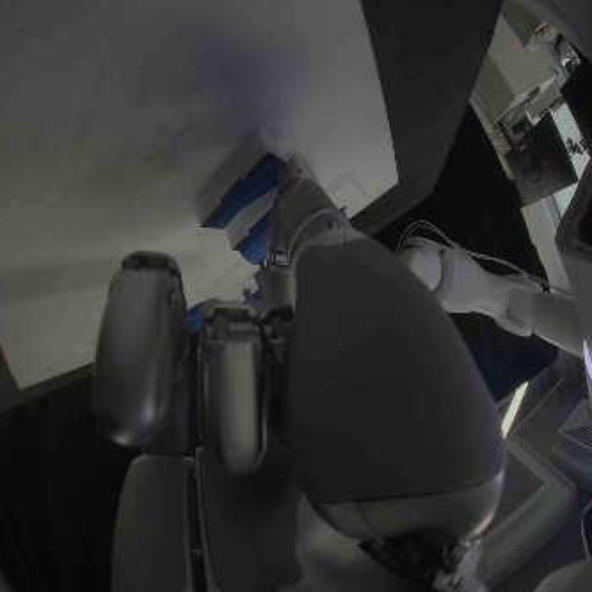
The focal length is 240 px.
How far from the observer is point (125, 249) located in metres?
0.13

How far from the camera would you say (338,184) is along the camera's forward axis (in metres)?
0.23

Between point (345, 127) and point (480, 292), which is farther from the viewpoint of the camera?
point (480, 292)

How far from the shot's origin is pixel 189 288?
0.854 ft

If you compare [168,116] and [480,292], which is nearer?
[168,116]

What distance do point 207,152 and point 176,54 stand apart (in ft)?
0.17

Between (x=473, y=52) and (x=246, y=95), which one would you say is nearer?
(x=246, y=95)

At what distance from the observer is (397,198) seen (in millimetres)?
454

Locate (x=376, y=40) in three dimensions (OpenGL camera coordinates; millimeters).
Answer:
(41, 110, -94)

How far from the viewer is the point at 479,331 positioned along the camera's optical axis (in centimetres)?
100.5

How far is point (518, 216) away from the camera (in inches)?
38.13

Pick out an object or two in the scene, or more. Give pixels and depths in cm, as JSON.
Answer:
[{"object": "block", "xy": [244, 192], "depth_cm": 13.7}]

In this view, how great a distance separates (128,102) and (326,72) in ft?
0.31

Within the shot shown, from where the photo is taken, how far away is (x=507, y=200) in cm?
98.5

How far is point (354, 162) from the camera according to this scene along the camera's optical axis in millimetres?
213

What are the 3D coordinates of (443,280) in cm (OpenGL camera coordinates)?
(30.6, 2.4, -43.7)

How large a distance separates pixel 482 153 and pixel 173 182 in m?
1.59

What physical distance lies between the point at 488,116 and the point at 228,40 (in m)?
1.75
